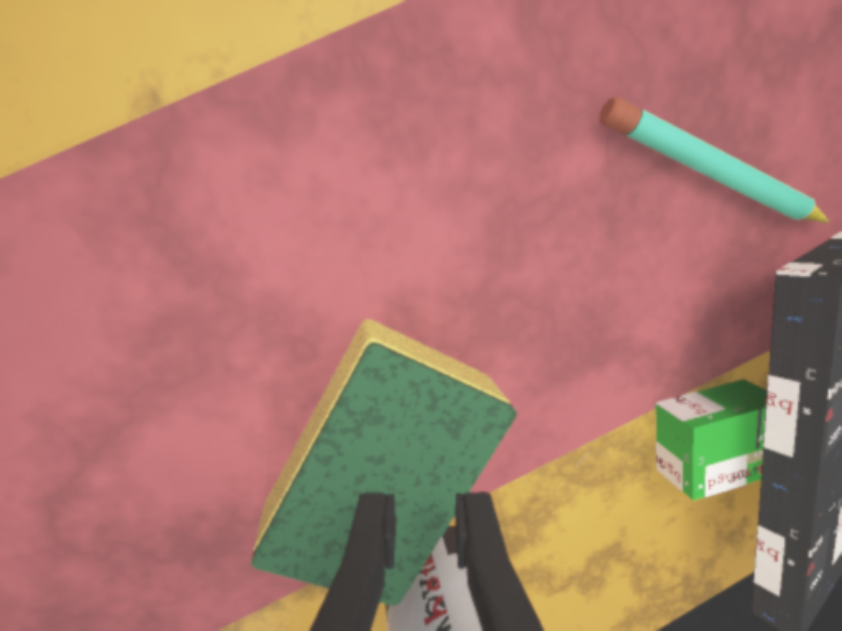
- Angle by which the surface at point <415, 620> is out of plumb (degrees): 0
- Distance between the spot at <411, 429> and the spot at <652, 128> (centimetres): 14.8
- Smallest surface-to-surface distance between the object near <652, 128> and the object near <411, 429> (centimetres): 11.2
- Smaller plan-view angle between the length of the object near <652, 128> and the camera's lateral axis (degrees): 21
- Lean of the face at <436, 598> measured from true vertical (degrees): 0
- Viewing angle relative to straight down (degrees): 19
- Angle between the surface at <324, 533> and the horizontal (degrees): 0
